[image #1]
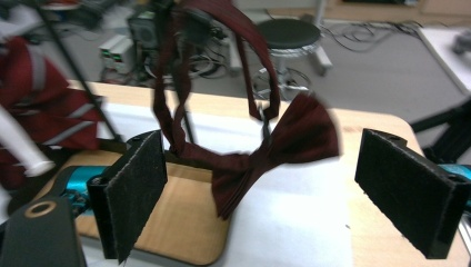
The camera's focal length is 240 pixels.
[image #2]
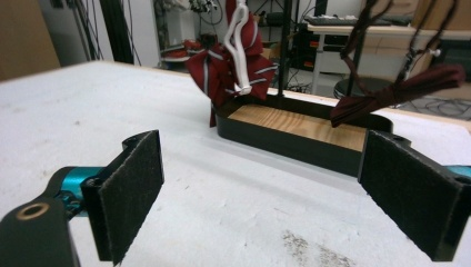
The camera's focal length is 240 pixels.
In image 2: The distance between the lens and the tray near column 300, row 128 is 31 centimeters.
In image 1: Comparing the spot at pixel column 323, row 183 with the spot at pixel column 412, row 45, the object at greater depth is the spot at pixel column 412, row 45.
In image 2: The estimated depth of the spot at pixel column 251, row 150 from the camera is 28 centimeters.
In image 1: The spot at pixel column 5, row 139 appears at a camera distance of 19 centimeters.
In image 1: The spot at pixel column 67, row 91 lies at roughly 23 centimeters from the camera.
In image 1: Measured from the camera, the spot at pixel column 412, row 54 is 176 centimeters away.
